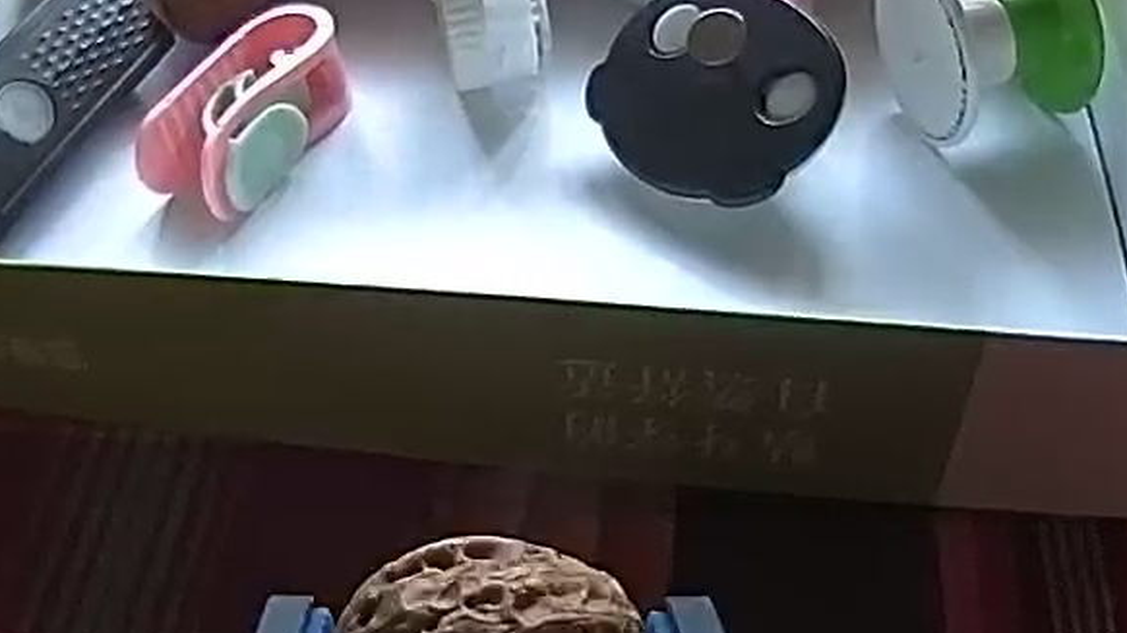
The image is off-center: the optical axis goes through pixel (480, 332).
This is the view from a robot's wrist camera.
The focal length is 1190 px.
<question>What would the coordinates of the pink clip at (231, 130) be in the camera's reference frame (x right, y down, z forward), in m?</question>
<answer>[-0.044, -0.036, 0.209]</answer>
